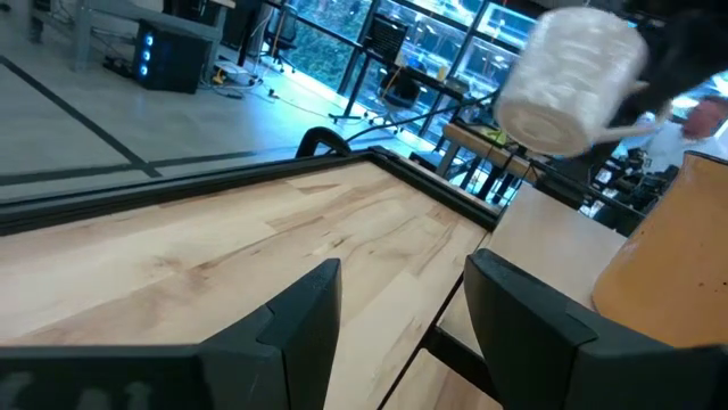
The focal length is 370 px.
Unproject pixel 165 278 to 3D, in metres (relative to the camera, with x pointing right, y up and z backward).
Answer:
(-0.163, -0.056, -0.294)

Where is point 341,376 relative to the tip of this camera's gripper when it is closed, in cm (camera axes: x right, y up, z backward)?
(-3.0, -10.9, -17.2)

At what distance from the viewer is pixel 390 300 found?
0.395 m

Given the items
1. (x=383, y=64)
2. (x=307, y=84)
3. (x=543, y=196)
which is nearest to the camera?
(x=543, y=196)

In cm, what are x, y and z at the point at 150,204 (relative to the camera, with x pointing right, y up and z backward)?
(-21.5, 0.4, -36.3)

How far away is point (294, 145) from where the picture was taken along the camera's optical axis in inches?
114.98

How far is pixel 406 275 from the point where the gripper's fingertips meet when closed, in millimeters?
352

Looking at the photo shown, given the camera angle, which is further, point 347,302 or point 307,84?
point 307,84

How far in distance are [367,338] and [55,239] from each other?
0.262 meters

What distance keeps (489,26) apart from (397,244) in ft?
12.828

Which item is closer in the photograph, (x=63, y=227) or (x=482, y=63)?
(x=63, y=227)

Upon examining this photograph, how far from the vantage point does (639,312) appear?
0.613ft

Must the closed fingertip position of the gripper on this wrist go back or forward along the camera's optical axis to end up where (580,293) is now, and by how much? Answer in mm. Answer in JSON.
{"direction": "forward", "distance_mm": 119}

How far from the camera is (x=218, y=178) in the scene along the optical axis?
0.438m

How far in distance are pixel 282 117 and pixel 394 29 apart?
1371 mm

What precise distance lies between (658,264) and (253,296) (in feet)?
0.929

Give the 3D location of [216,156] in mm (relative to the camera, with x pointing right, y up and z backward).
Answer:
(-901, 311, -2193)

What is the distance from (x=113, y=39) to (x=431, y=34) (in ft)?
9.267

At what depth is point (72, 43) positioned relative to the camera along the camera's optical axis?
7.550 feet

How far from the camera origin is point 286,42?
4.395 metres

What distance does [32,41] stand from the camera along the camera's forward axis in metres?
2.539

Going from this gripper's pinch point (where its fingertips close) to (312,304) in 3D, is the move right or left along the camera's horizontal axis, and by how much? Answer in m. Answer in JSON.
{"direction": "left", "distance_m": 0.021}

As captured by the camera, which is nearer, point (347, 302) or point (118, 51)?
point (347, 302)

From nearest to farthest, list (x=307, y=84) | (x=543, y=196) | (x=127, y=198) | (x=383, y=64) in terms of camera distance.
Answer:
1. (x=127, y=198)
2. (x=543, y=196)
3. (x=383, y=64)
4. (x=307, y=84)

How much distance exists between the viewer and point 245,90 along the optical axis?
3617mm

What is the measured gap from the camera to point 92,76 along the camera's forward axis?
242.9 centimetres

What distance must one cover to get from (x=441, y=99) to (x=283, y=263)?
11.570ft
